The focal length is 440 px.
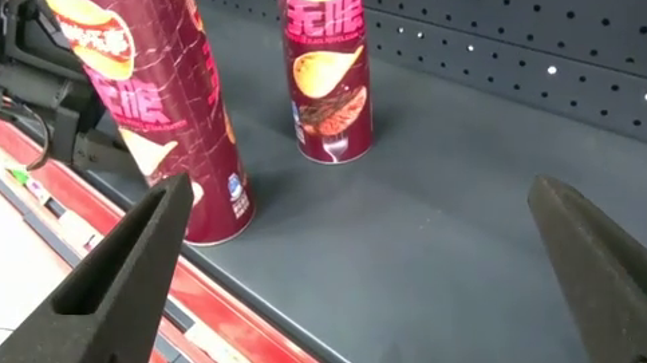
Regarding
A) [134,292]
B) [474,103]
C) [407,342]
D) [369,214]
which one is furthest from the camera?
[474,103]

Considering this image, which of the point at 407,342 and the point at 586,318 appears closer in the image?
the point at 586,318

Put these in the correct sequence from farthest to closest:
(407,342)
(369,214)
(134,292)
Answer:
(369,214) > (407,342) > (134,292)

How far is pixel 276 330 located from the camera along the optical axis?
0.859 ft

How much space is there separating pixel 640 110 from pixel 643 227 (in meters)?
0.103

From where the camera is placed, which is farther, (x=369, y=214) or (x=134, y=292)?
(x=369, y=214)

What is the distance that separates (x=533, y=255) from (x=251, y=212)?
0.194 m

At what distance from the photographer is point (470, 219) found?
0.308 m

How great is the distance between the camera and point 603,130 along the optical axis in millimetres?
367

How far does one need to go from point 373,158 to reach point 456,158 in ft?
0.215

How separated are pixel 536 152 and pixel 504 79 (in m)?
0.083

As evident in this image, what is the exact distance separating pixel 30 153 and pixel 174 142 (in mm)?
288

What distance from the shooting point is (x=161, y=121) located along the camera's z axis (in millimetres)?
236

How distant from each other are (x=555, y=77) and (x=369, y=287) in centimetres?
24.2

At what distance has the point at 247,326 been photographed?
273 millimetres

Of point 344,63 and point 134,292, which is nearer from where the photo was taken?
point 134,292

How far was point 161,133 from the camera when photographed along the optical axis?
0.240 meters

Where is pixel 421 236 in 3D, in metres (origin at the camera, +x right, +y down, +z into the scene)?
(0.067, 0.038, 0.302)

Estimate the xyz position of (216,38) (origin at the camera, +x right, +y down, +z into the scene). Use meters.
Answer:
(-0.130, -0.173, 0.552)

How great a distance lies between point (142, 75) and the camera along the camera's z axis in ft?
0.712

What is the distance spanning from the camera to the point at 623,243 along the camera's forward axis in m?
0.091

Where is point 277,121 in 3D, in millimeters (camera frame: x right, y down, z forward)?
(-42, -54, 414)

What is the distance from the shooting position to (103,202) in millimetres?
365
